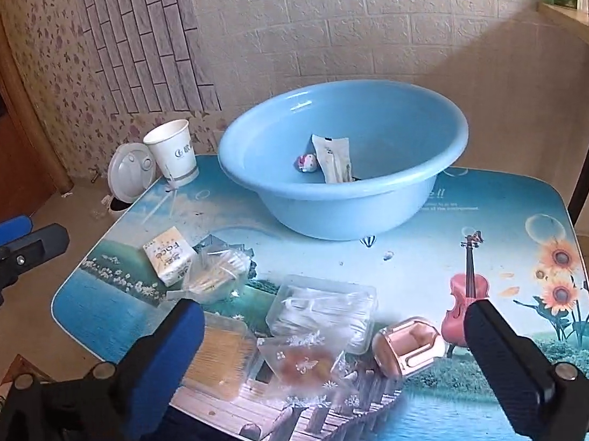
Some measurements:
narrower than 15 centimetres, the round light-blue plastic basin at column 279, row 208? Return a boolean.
false

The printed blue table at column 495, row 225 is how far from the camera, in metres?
Roughly 0.325 metres.

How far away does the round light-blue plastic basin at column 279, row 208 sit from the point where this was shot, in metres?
It's 0.303 metres away.

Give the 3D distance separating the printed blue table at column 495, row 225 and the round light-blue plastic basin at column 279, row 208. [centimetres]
Close to 22.6 centimetres.

